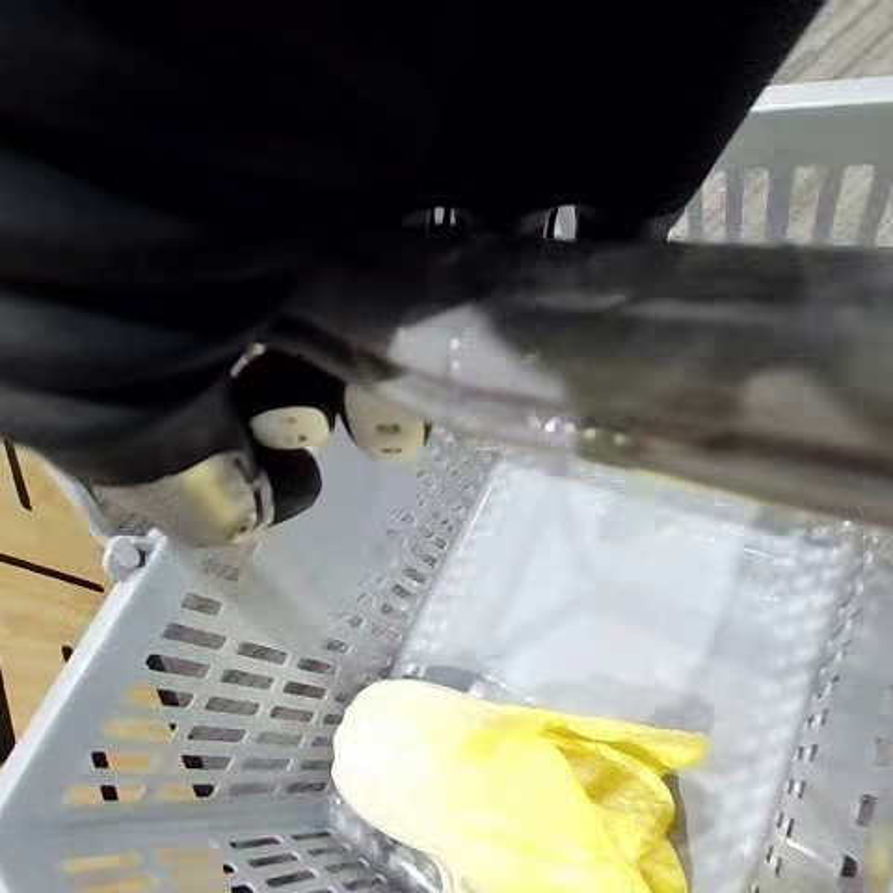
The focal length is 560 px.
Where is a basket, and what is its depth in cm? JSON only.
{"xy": [836, 652], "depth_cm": 27.1}
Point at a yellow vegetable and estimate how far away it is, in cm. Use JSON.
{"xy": [525, 799], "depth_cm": 25.3}
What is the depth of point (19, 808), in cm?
20.5
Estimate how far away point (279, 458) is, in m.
0.102
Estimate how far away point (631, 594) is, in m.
0.328
